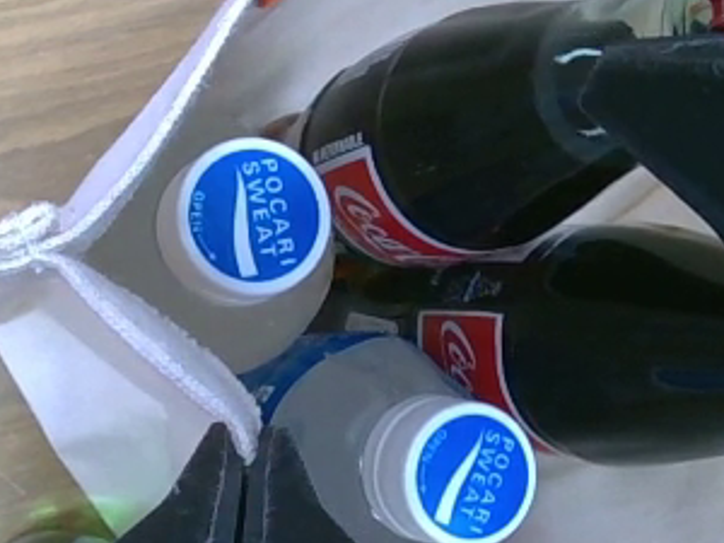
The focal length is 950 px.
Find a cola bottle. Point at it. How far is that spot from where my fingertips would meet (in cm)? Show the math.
Where the fingertips would meet: at (253, 446), depth ≈ 14.9 cm
Cola bottle: at (628, 341), depth ≈ 19.5 cm
Ahead = object depth − fingertip depth = 19.5 − 14.9 = 4.6 cm
Right of the fingertips ≈ 7.6 cm
Down from the fingertips ≈ -1.6 cm
Distance = √(ahead² + right² + down²) = √(4.6² + 7.6² + (-1.6)²) = 9.0 cm
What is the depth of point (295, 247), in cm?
17.5
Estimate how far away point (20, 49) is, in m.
0.362
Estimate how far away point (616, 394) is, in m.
0.200
